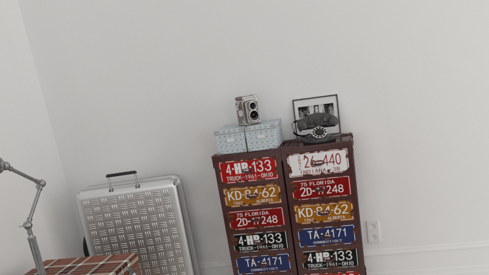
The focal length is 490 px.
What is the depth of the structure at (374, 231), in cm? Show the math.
Opposite edges: (372, 220), (374, 242)
Physical size ≈ 13.5 cm
Apparent size = sqrt((374 - 372)^2 + (242 - 220)^2) = 22 px
Distance from the camera = focal length * physical size / apparent size = 490 * 13.5 / 22 = 300.7 cm
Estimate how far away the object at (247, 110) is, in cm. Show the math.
Opposite edges: (245, 95), (249, 125)
Physical size ≈ 16.2 cm
Apparent size = sqrt((249 - 245)^2 + (125 - 95)^2) = 30 px
Distance from the camera = focal length * physical size / apparent size = 490 * 16.2 / 30 = 264.6 cm
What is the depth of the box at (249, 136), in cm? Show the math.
Opposite edges: (215, 141), (282, 132)
Physical size ≈ 37.4 cm
Apparent size = sqrt((282 - 215)^2 + (141 - 132)^2) = 68 px
Distance from the camera = focal length * physical size / apparent size = 490 * 37.4 / 68 = 269.5 cm
